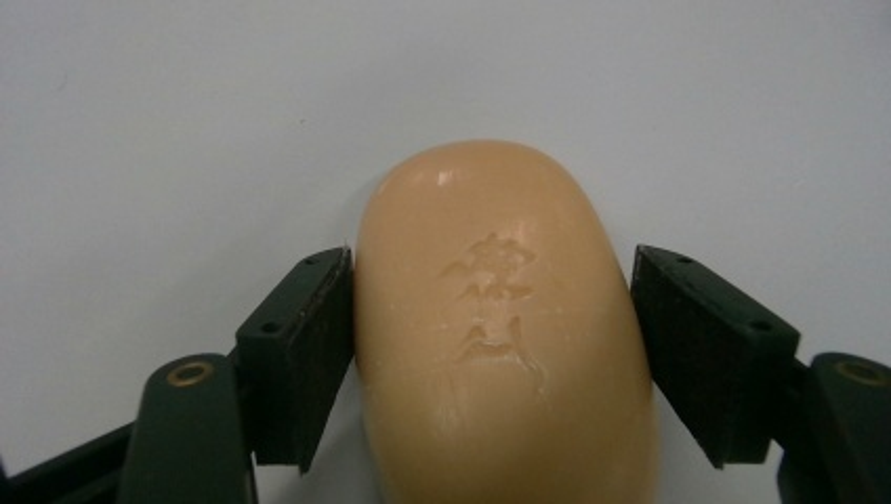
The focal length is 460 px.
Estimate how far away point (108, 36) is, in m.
0.151
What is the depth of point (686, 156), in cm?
12.6
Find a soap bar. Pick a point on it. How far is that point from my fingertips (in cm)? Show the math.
Where the fingertips would meet: pixel (487, 278), depth ≈ 11.2 cm
Soap bar: pixel (503, 360), depth ≈ 7.3 cm
Ahead = object depth - fingertip depth = 7.3 - 11.2 = -3.9 cm
Right of the fingertips ≈ -0.1 cm
Down from the fingertips ≈ 1.1 cm
Total distance = √(ahead² + right² + down²) = √((-3.9)² + (-0.1)² + 1.1²) = 4.1 cm
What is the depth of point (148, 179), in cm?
12.7
